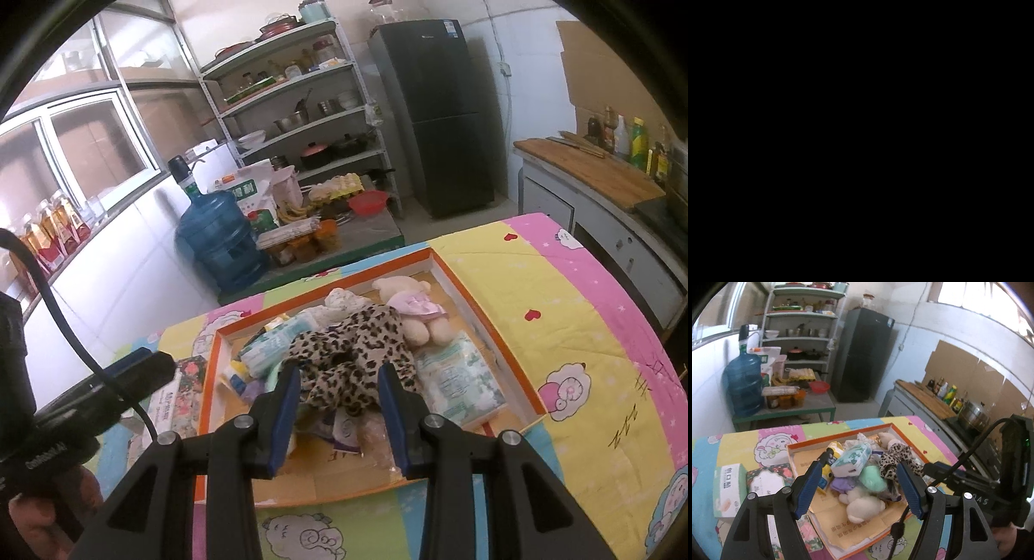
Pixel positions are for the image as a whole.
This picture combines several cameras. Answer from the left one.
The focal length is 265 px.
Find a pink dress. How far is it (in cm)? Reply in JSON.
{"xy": [413, 311], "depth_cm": 21.1}
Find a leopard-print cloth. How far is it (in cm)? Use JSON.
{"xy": [344, 345], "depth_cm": 19.1}
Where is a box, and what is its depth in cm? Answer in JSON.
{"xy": [483, 323], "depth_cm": 21.7}
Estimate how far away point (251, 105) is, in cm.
148.0
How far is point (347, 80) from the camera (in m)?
1.533
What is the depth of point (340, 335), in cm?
19.7
